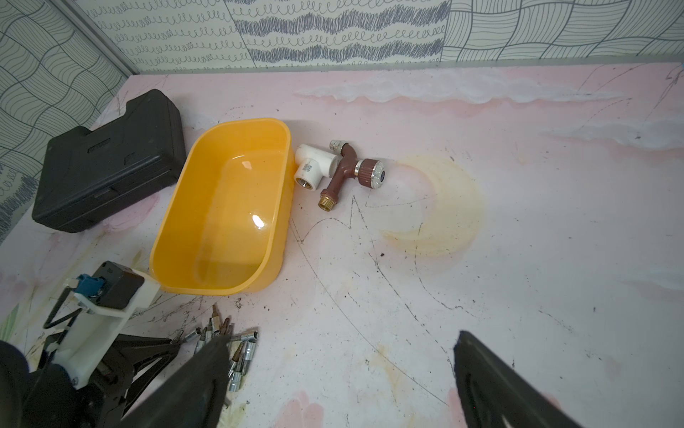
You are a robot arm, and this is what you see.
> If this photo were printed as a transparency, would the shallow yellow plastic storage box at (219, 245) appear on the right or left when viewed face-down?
Right
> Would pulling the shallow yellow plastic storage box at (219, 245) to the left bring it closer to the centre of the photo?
No
